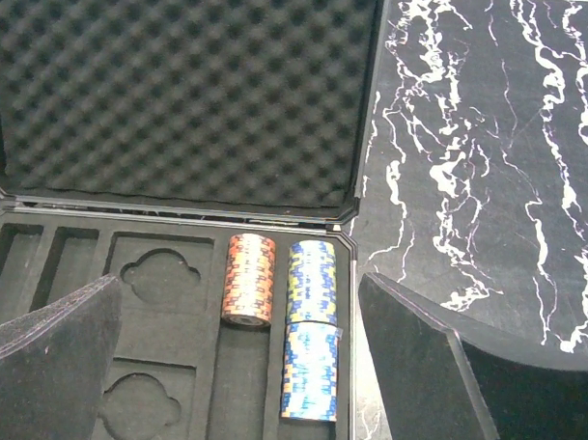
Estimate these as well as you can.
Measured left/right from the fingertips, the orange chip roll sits 0.6 cm to the right.
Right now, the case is 24.8 cm from the gripper tips.
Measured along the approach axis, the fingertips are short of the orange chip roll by 11.4 cm.
